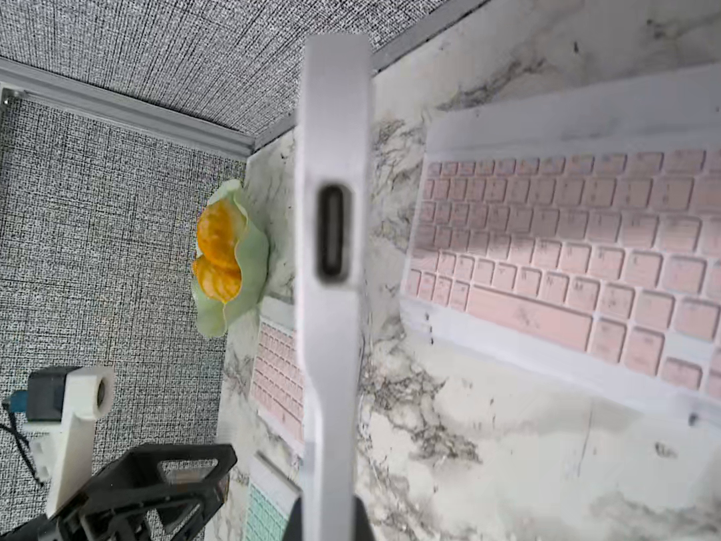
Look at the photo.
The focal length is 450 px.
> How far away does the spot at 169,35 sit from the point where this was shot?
54.7 centimetres
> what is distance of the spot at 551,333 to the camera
27.4 centimetres
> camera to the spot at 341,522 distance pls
6.1 centimetres
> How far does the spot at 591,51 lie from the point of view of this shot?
28.2 centimetres
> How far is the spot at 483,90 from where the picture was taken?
35.0 centimetres
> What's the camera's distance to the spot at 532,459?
28.0 centimetres
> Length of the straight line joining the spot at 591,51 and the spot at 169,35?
48.7 centimetres
